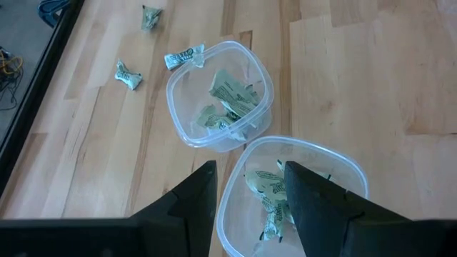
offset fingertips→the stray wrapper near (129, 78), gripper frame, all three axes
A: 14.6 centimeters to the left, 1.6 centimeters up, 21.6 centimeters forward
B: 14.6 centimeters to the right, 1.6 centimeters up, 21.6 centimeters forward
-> A
